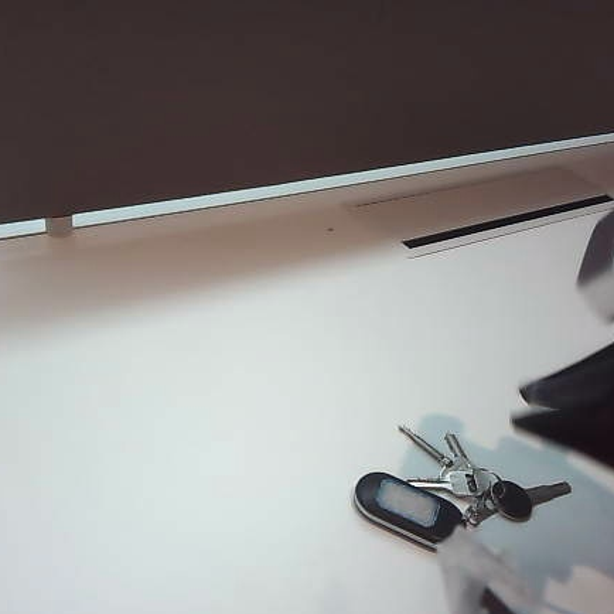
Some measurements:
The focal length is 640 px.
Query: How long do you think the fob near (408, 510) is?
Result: 6.1 centimeters
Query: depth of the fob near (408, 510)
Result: 39.0 centimeters
